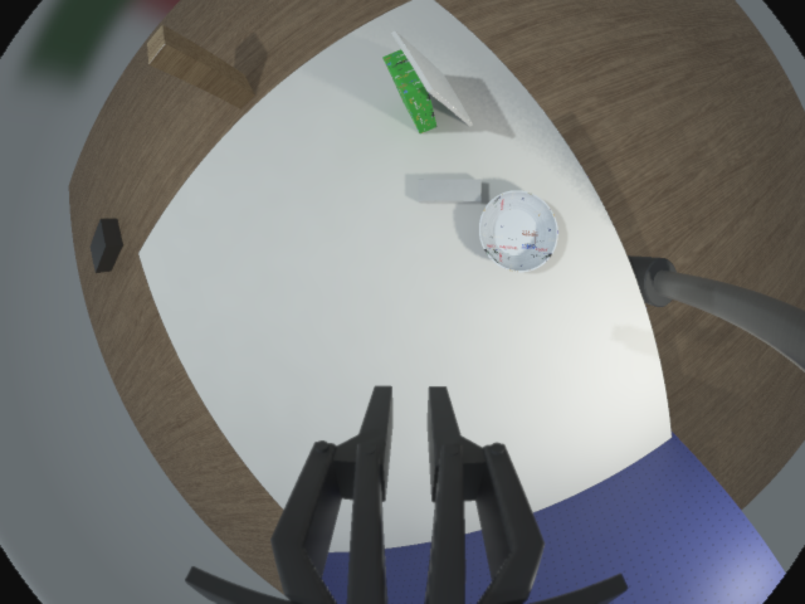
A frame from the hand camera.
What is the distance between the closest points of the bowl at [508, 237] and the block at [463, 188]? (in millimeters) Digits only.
17
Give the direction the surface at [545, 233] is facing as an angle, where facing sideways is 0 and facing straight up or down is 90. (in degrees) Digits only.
37
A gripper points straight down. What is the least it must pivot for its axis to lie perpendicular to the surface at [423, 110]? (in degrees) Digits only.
90
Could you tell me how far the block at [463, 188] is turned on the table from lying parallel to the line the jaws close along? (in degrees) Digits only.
0
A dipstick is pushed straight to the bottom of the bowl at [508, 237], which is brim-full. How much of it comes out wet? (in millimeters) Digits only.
33
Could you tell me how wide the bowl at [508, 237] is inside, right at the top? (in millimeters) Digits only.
121
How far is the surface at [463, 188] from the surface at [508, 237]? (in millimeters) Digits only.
107
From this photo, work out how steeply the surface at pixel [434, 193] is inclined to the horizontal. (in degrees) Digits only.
0
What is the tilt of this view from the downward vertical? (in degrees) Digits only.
15
